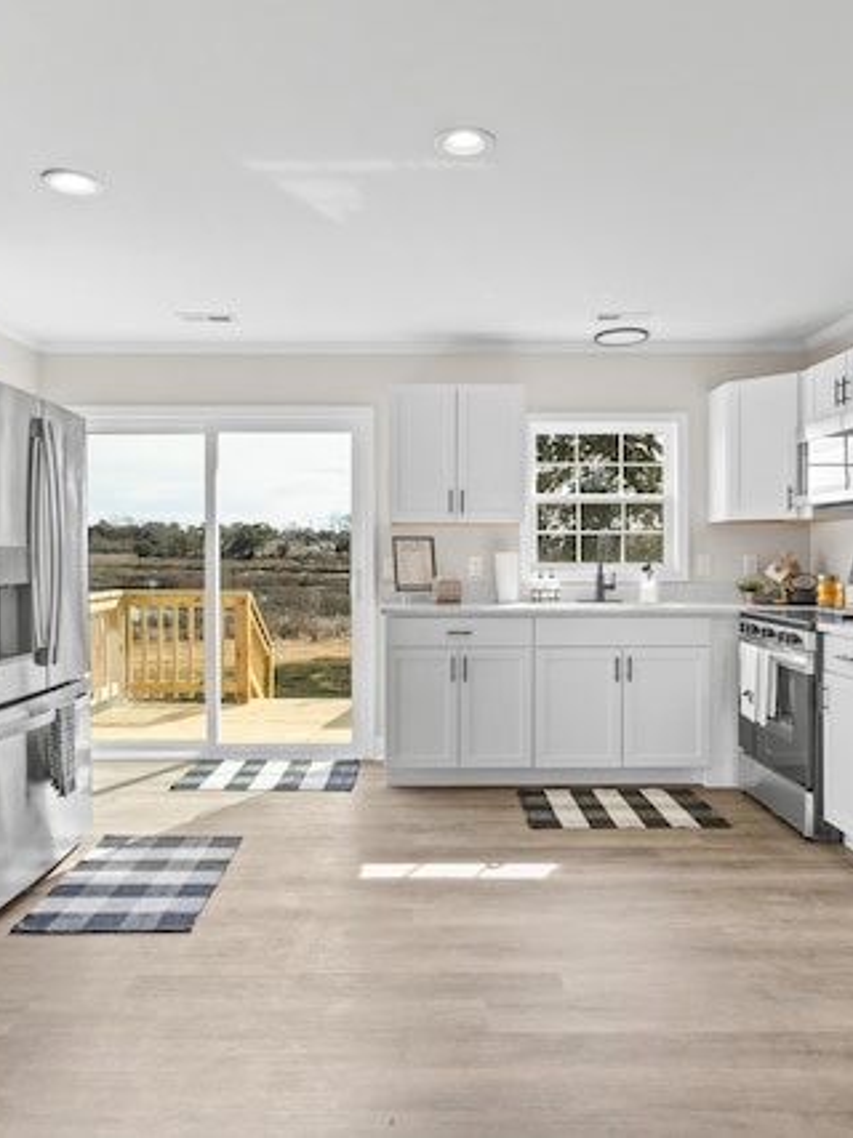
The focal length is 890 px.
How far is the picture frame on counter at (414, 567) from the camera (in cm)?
529.7
